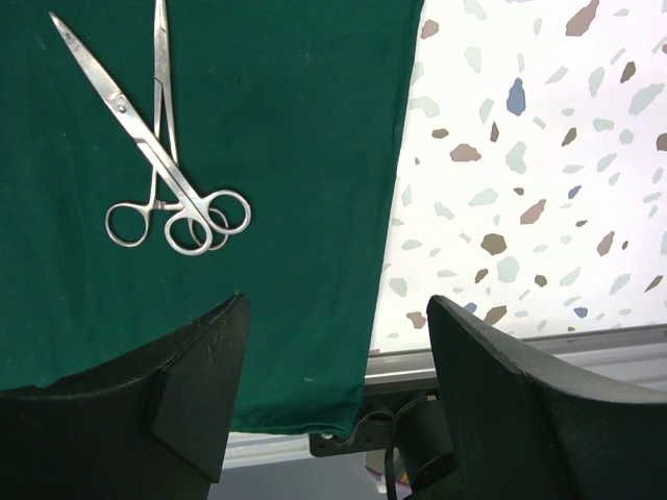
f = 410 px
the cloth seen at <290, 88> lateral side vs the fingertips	left
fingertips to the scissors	14 cm
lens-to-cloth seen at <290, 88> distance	22 cm
